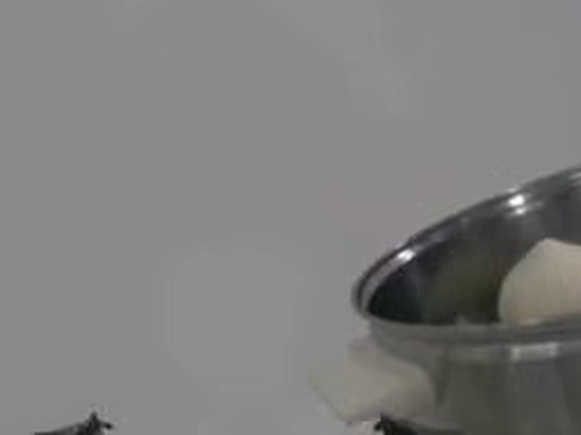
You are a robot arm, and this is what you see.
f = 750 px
> Tell me how far into the scene the point at x=101, y=71 sits, measured from the camera. Report lengths in inches. Digits only.
26.1
> What is the distance between the camera and the point at x=1, y=153 (inches)? Digits only.
25.6
> Guess how far the point at x=215, y=370 is from the lens. Report lengths in inches. Digits only.
28.0
